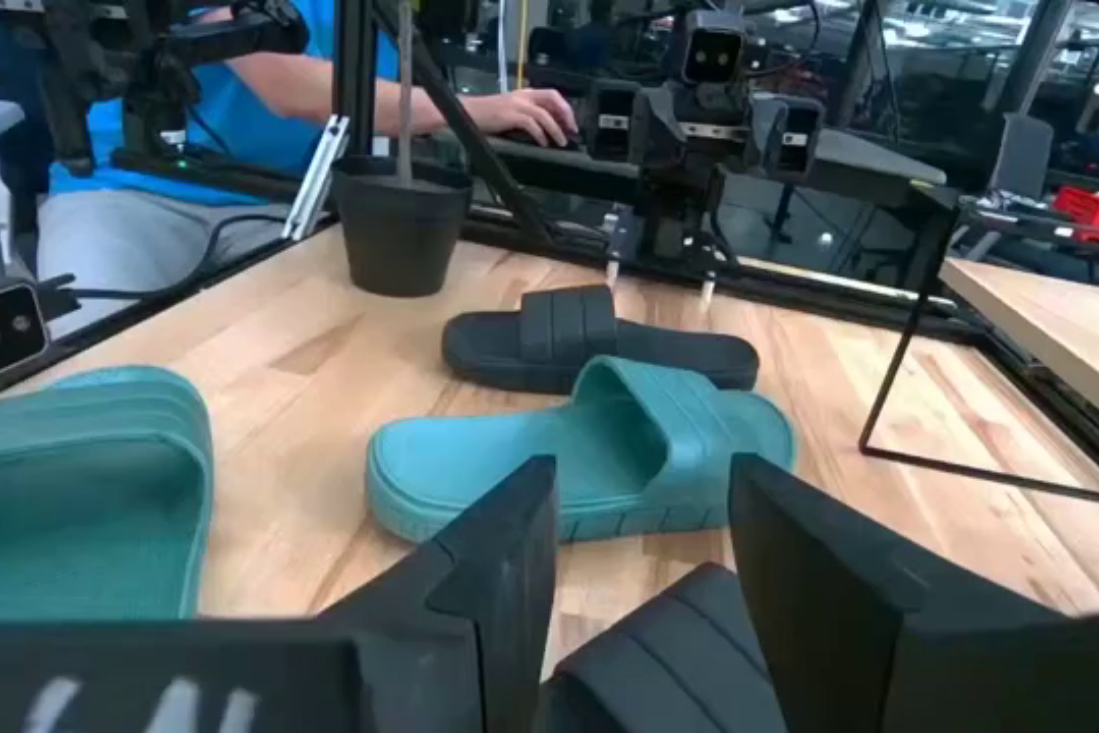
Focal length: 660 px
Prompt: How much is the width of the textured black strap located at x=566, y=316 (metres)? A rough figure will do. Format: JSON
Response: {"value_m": 0.07}

